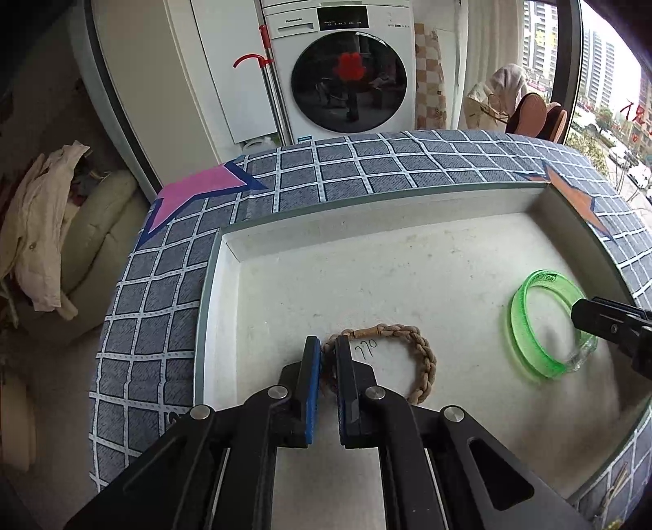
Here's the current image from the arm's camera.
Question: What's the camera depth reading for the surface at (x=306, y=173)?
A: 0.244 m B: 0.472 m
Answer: A: 0.244 m

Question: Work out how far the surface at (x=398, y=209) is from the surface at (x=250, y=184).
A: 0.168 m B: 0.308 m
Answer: A: 0.168 m

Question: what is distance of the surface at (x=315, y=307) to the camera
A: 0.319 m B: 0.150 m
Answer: B: 0.150 m

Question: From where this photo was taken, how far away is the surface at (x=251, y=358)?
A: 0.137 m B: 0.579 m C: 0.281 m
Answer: A: 0.137 m

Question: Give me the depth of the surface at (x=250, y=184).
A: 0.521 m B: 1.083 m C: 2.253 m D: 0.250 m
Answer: D: 0.250 m

